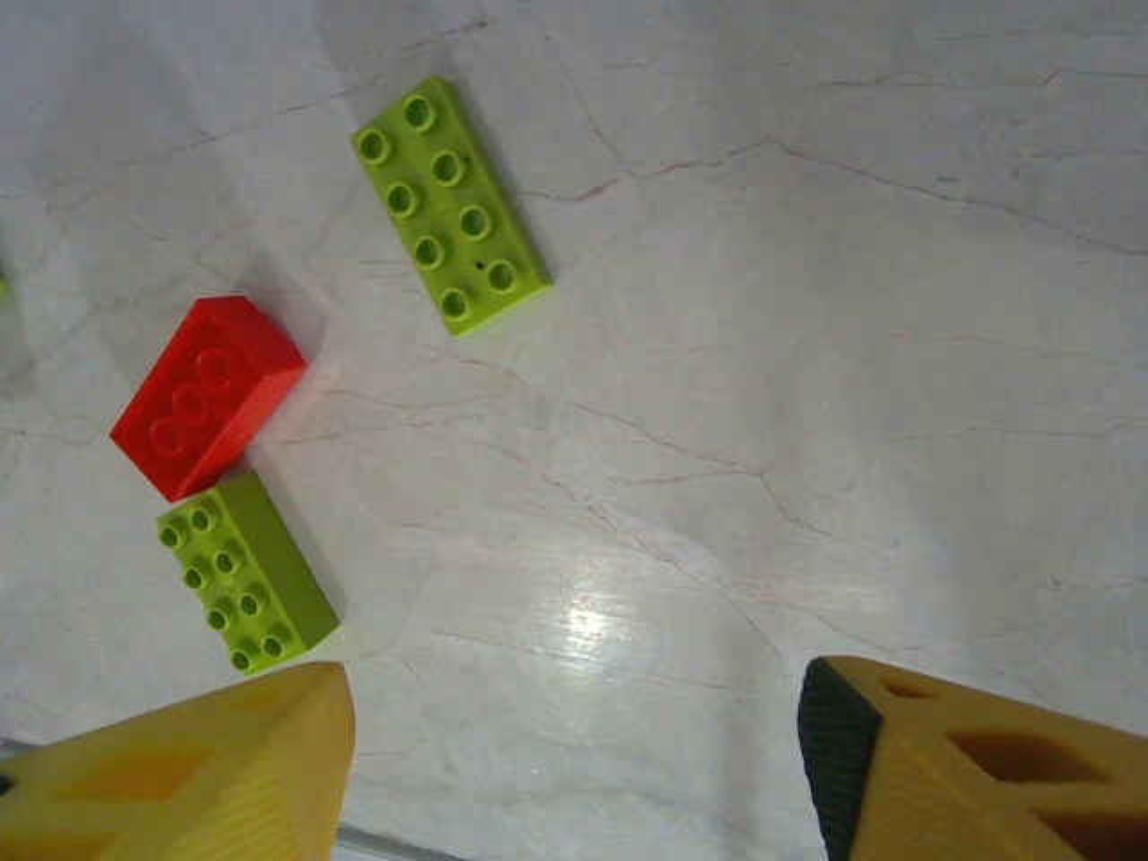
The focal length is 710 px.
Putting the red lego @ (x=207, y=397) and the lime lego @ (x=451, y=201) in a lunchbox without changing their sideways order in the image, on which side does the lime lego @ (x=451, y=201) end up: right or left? right
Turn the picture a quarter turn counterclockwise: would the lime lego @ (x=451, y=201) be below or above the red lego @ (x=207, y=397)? above
